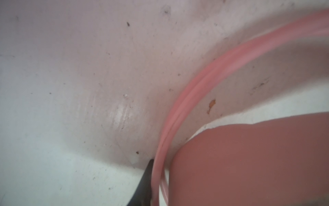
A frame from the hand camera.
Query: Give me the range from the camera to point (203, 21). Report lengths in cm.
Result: The distance between the lens and point (203, 21) is 6.9 centimetres.
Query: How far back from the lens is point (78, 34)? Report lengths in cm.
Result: From the viewpoint of this photo, point (78, 34) is 7.1 centimetres away.
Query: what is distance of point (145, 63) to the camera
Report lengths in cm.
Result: The z-distance from the camera to point (145, 63) is 7.5 centimetres.
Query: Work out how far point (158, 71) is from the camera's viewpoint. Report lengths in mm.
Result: In camera coordinates, point (158, 71) has a depth of 77 millimetres.
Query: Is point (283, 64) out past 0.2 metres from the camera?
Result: Nope
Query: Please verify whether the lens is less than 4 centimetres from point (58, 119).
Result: Nope
